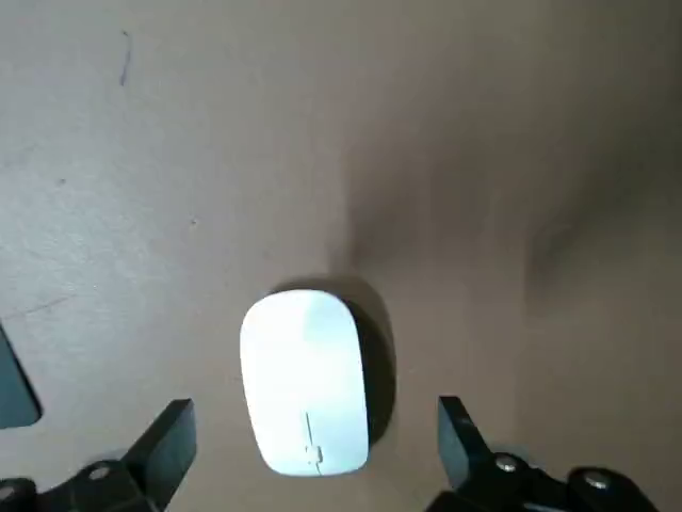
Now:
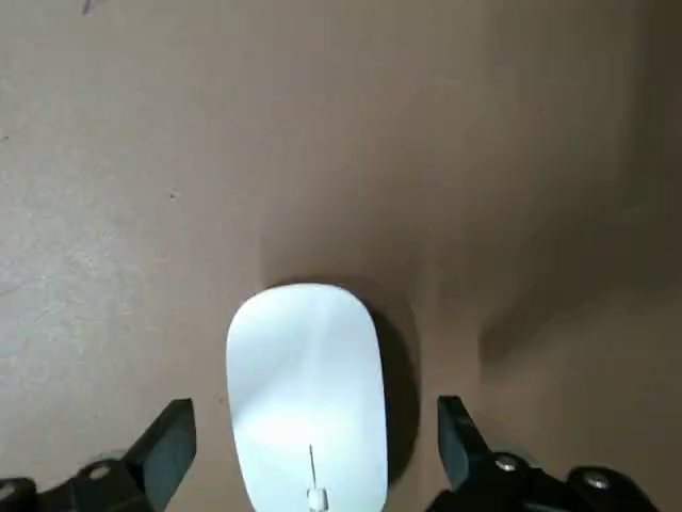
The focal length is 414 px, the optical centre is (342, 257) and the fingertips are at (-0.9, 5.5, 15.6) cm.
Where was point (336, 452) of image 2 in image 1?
[327, 421]
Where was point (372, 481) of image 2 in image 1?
[356, 443]
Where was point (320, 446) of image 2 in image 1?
[314, 414]
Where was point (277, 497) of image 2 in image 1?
[282, 452]
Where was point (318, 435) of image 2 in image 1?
[312, 406]
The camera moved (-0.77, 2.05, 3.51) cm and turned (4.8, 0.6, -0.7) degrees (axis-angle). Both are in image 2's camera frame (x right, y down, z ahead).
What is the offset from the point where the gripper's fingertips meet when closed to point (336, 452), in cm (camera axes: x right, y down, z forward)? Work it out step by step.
In image 1: (327, 421)
Lens distortion: small
With the camera's turn undone = (327, 421) rotated by (-4.8, -0.6, 0.7) degrees = (320, 462)
Disparity in x = 320 - 336 = -16 px
Pixels from centre = 320 - 342 = -22 px
Depth = (focal length * move right - pixels from centre * move ahead) / disparity = (414 * (-0.77) - (-22) * 3.51) / (-16) = (-318.78 - (-77.22)) / (-16) = -241.56 / (-16) = 15.1 cm
Right of the camera = (x - centre x) * depth / focal length = (336 - 342) * 15.1 / 414 = -0.2 cm
Down from the camera = (y - centre y) * depth / focal length = (452 - 257) * 15.1 / 414 = 7.1 cm
From the fingertips = (right, down, depth) - fingertips = (-0.2, 7.1, 15.1) - (-0.9, 5.5, 15.6) = (0.7, 1.6, -0.5) cm
If I closed now, would that point be between the fingertips? maybe
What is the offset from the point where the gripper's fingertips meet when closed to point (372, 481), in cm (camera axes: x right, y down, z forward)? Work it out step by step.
In image 1: (356, 443)
Lens distortion: small
With the camera's turn undone = (356, 443) rotated by (-4.8, -0.6, 0.7) degrees = (350, 486)
Disparity in x = 350 - 372 = -22 px
Pixels from centre = 350 - 342 = 8 px
Depth = (focal length * move right - pixels from centre * move ahead) / disparity = (414 * (-0.77) - 8 * 3.51) / (-22) = (-318.78 - 28.08) / (-22) = -346.86 / (-22) = 15.8 cm
Right of the camera = (x - centre x) * depth / focal length = (372 - 342) * 15.8 / 414 = 1.1 cm
Down from the camera = (y - centre y) * depth / focal length = (481 - 257) * 15.8 / 414 = 8.5 cm
From the fingertips = (right, down, depth) - fingertips = (1.1, 8.5, 15.8) - (-0.9, 5.5, 15.6) = (2.0, 3.0, 0.2) cm
If I closed now, would that point be between the fingertips? no
